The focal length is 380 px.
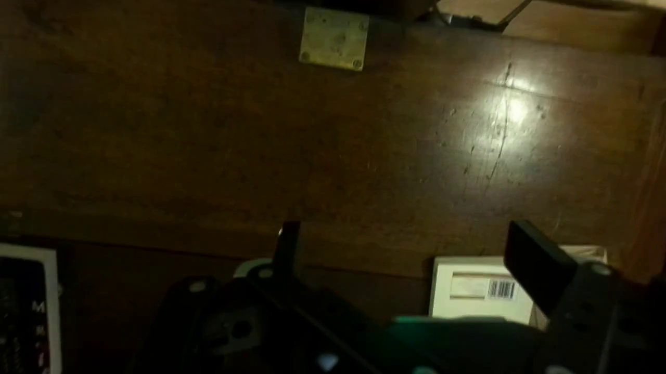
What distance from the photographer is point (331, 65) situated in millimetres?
503

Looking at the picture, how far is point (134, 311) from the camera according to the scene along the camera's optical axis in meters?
0.588

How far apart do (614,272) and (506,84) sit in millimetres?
455

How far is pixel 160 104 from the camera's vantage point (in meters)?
0.508

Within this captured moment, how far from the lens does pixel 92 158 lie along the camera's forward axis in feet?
1.716

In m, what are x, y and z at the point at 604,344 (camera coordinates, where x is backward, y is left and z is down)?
(-0.081, -0.057, 0.033)

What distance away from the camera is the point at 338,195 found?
545mm

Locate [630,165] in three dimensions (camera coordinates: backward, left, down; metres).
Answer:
(-0.546, -0.423, -0.033)

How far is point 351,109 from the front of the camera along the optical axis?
0.516 meters

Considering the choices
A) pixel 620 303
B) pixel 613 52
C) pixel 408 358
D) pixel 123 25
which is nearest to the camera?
pixel 408 358

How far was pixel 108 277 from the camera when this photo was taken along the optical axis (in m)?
0.572

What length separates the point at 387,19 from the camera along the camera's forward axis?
0.490m

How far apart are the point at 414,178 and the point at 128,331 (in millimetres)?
499

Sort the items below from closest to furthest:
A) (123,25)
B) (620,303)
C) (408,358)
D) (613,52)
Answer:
(408,358) → (620,303) → (123,25) → (613,52)

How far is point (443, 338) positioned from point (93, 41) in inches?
22.28

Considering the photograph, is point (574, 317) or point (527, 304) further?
point (527, 304)

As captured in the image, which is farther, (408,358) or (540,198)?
(540,198)

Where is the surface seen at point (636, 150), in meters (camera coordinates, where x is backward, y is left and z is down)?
(-0.540, -0.426, -0.055)

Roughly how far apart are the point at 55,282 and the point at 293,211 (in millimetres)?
347

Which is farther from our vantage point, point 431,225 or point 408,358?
point 431,225

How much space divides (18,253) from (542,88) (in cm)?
74.8

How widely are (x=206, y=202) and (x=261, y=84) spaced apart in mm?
184

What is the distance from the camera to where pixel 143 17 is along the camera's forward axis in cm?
48.3
